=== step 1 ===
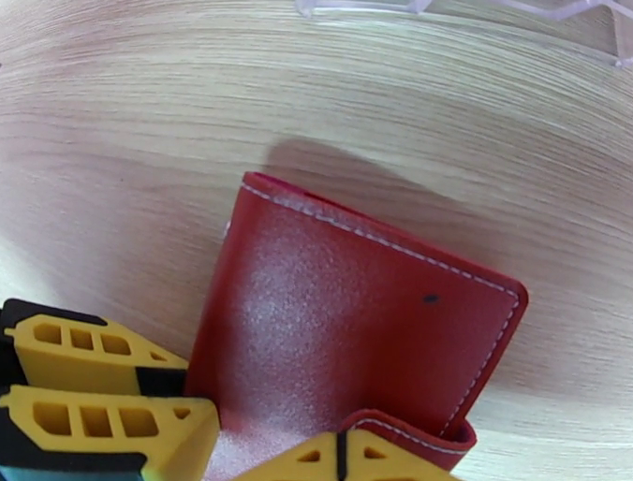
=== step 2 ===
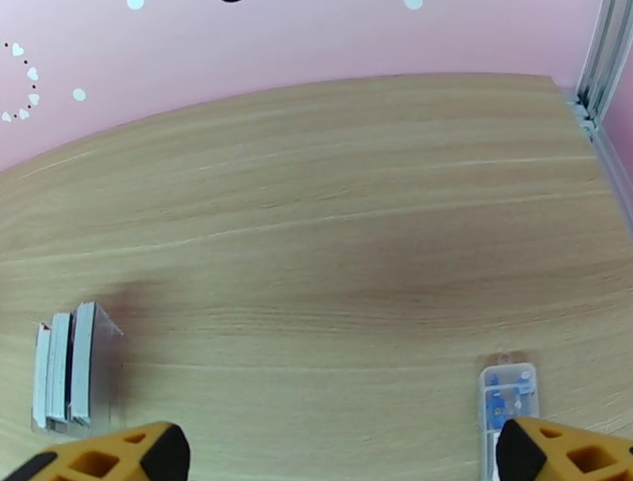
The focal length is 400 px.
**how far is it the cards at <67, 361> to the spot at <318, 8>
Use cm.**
~40.0 centimetres

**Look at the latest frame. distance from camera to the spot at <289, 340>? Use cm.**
~29.0 centimetres

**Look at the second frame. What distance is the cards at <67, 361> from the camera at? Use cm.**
~23.6 centimetres

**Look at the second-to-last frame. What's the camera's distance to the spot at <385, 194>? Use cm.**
~10.0 centimetres

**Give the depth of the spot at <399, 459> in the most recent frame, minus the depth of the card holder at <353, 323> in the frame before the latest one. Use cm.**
13.8 centimetres

